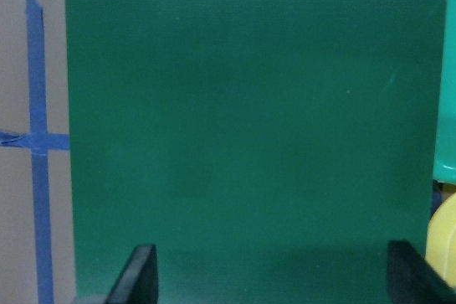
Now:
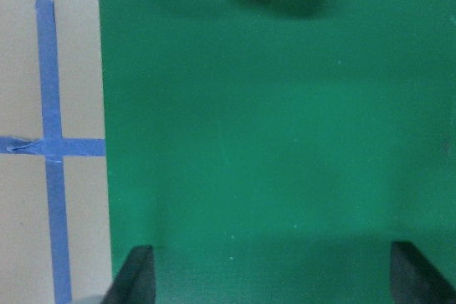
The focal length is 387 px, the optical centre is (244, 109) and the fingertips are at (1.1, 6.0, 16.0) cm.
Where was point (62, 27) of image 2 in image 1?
[50, 31]
